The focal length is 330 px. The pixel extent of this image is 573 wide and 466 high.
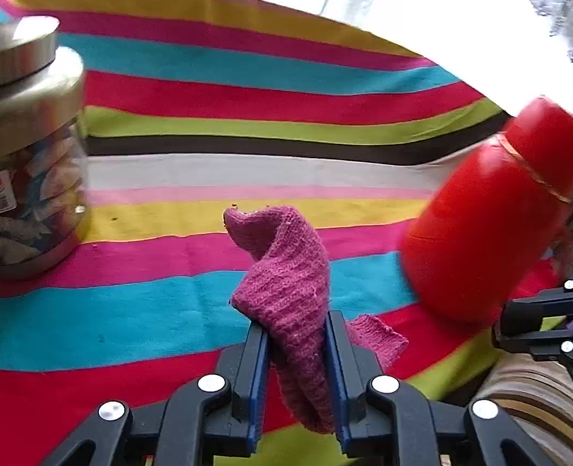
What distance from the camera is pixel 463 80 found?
55.2 cm

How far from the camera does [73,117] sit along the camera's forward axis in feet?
0.537

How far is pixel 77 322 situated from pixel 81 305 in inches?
0.55

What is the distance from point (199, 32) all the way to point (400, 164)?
385 millimetres

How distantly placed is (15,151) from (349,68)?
1.818ft

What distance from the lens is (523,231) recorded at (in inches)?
9.47

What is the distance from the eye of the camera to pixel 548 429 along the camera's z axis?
153 mm

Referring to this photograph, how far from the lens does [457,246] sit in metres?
0.286

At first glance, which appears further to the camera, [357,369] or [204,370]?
[204,370]

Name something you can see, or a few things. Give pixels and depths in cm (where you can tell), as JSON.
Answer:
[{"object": "flask", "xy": [495, 210], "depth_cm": 25.2}, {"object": "striped tablecloth", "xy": [192, 85], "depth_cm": 44.4}, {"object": "lidded jar", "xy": [3, 161]}, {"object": "magenta knitted cloth", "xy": [284, 285]}]

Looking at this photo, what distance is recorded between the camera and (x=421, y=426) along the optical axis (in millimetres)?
59

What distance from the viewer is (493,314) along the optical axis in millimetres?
310

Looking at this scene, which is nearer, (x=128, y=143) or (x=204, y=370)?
(x=204, y=370)

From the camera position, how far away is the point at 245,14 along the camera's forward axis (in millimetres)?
462

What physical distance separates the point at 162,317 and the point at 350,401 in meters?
0.186

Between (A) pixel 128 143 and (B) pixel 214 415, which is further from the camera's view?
(A) pixel 128 143

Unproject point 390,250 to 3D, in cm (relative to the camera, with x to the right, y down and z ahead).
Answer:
(11.3, 2.0, 35.2)

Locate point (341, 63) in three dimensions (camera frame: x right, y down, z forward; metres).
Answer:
(0.099, -0.309, 0.546)
